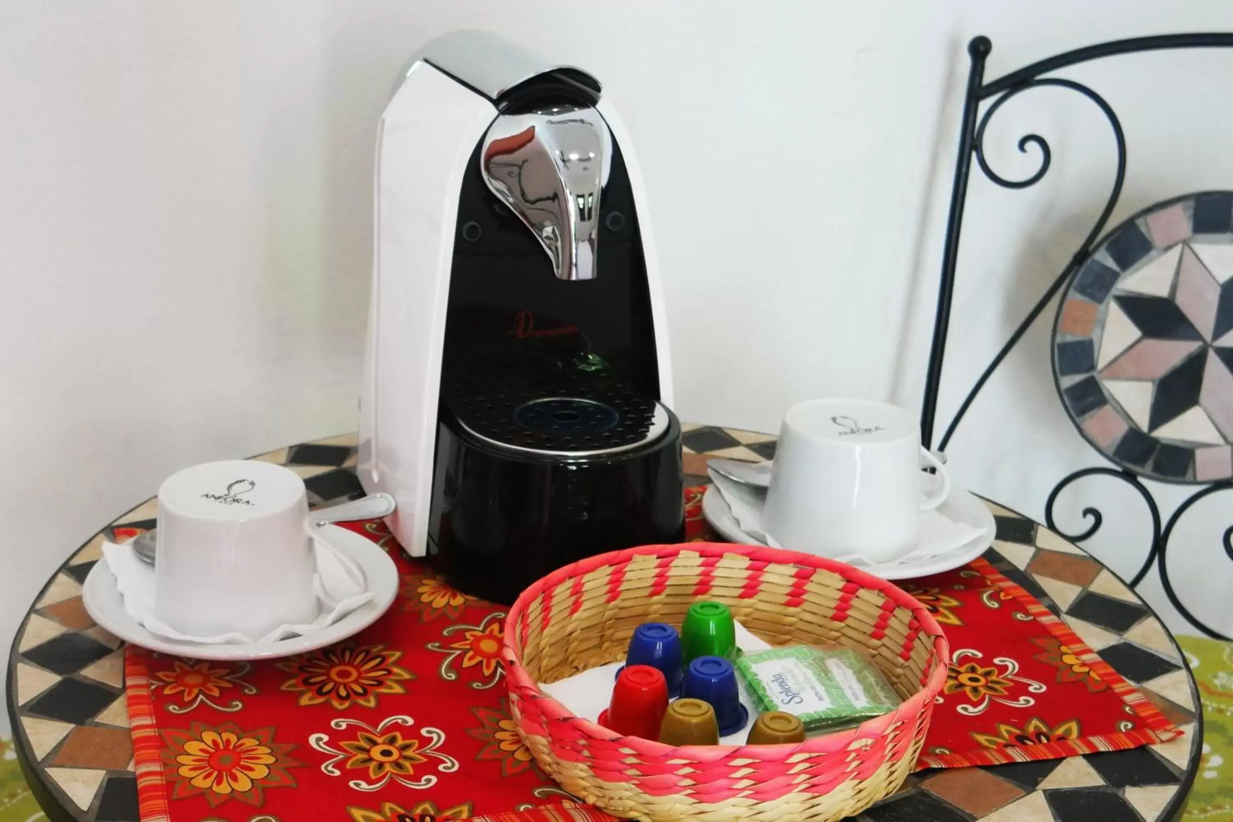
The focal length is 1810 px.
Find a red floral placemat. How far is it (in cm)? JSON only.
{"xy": [1011, 673], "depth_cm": 87.7}
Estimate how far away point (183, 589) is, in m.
0.84
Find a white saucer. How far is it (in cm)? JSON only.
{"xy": [331, 633], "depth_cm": 85.1}
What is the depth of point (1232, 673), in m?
1.23
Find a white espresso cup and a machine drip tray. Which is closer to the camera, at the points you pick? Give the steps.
White espresso cup: at (238, 551), depth: about 83.1 cm
Machine drip tray: at (564, 419), depth: about 93.4 cm
Compare the depths: 83.1 < 93.4
Closer: white espresso cup
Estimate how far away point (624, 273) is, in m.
0.99
